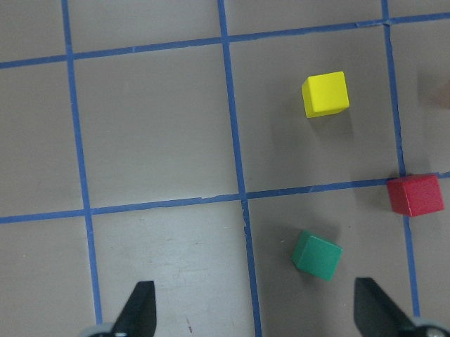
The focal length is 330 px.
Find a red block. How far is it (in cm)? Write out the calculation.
Position in the image: (415, 194)
Opposite edges: (410, 175), (420, 215)
Apparent size = √((420 - 410)² + (215 - 175)²) = 41 px
Physical size ≈ 5.6 cm
Depth = focal length × physical size / apparent size = 330 × 5.6 / 41 = 45.1 cm
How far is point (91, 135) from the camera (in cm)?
49.7
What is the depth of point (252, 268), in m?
0.493
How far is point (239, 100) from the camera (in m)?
0.493
